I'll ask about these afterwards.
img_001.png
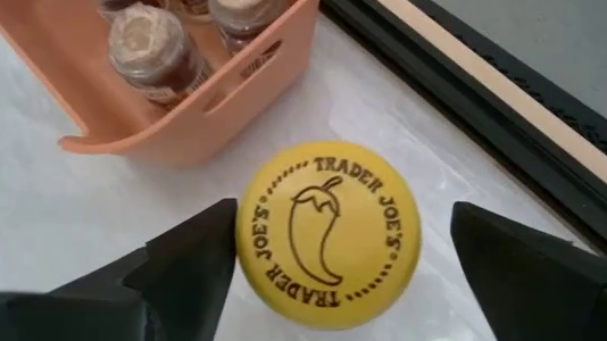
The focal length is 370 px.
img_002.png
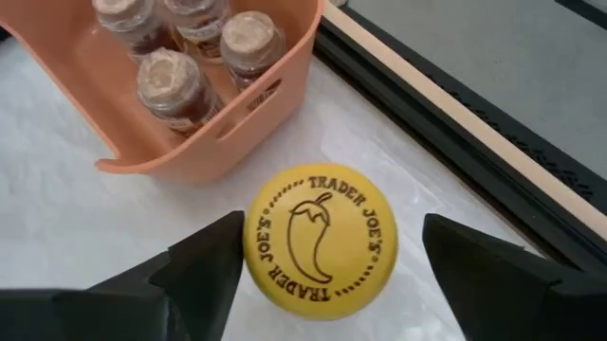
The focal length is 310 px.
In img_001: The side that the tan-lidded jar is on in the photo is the left.
